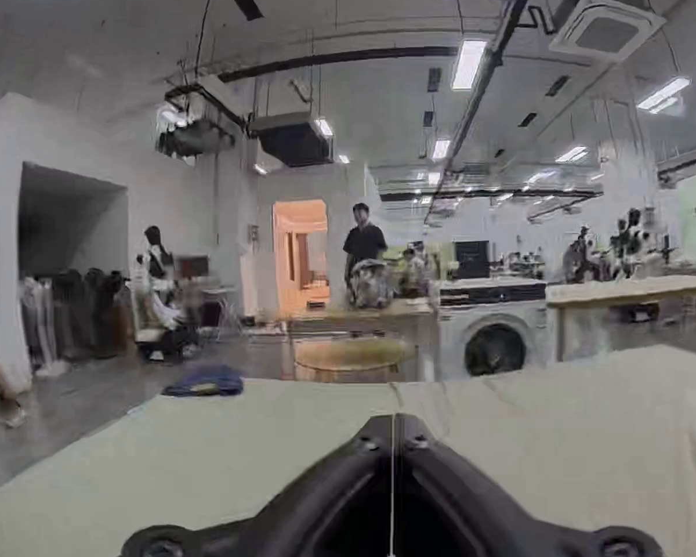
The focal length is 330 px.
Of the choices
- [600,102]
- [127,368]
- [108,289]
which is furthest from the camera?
[600,102]

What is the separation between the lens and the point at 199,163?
633.4cm

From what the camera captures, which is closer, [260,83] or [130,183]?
[130,183]

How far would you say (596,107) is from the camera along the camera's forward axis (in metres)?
5.171

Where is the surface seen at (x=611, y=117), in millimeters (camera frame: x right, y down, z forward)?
(5440, -3425, 4872)

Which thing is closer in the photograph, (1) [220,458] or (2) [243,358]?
(1) [220,458]

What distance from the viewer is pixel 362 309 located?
6.130 ft

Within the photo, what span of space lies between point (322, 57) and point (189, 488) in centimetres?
471.1

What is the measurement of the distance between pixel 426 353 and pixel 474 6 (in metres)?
5.758

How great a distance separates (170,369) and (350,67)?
262.60 inches

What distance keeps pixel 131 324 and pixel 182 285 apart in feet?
4.022

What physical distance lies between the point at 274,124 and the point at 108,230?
128.26 inches

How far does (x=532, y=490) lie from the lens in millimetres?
455

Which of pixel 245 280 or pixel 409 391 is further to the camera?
pixel 245 280

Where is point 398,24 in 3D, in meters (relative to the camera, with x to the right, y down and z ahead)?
(0.764, -4.476, 4.658)

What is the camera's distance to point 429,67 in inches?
242.49

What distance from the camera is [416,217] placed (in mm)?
8265

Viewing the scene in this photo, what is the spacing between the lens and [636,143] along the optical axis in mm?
4703

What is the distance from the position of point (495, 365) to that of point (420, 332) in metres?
0.458

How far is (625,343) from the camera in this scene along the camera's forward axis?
270.8 cm

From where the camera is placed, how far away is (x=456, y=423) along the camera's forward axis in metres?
0.769

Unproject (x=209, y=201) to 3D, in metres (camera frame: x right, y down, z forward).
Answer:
(-2.847, -1.531, 6.280)

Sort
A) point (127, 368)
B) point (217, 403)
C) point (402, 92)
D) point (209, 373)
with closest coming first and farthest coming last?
point (217, 403), point (209, 373), point (127, 368), point (402, 92)
